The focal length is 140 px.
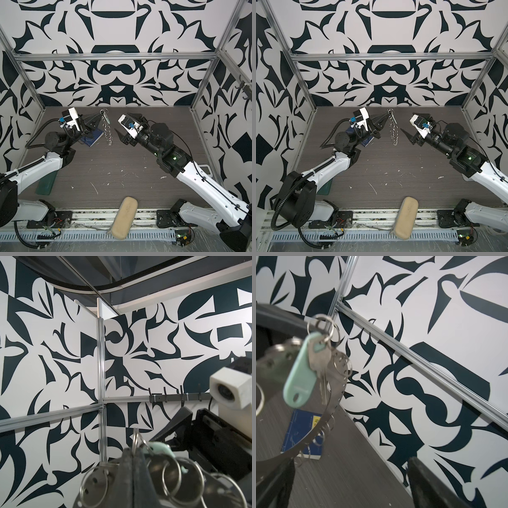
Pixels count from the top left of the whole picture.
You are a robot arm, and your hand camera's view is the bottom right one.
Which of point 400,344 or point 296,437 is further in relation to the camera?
point 400,344

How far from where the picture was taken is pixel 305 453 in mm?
427

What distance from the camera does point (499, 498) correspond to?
0.502 meters

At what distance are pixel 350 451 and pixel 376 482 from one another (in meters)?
0.141

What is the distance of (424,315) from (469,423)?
0.374 meters

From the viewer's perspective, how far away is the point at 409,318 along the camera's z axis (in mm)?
577

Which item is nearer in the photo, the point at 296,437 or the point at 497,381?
the point at 296,437

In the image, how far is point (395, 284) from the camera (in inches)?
23.22

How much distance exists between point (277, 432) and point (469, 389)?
651 mm

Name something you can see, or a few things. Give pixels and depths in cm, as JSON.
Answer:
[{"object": "blue booklet", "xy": [301, 430], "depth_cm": 47.8}, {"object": "mint-green tag", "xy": [300, 378], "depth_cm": 8.3}]

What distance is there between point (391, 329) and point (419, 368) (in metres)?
0.188

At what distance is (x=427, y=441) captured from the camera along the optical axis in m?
0.585

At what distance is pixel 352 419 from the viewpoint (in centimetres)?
74.9

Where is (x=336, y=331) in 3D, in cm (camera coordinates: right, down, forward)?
(-25.8, -26.7, 76.0)

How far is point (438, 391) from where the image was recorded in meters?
0.557

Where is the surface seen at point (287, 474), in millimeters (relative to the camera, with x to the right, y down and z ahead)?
(-58, 54, 77)

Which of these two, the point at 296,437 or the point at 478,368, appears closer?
the point at 296,437

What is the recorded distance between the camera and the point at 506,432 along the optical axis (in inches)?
19.05
